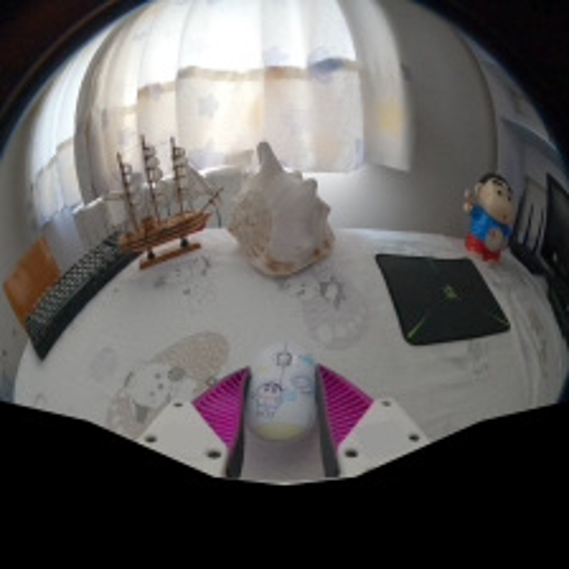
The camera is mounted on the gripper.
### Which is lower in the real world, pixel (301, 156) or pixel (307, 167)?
pixel (307, 167)

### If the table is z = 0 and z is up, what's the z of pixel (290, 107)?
27.7 centimeters

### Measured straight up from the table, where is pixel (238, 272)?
0.0 centimeters

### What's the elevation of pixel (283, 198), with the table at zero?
10.7 centimeters

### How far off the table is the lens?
20.0 centimeters

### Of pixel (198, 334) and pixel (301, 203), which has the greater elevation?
pixel (301, 203)

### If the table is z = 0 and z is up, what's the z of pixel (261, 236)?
4.9 centimeters

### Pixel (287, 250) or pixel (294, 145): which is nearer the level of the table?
pixel (287, 250)

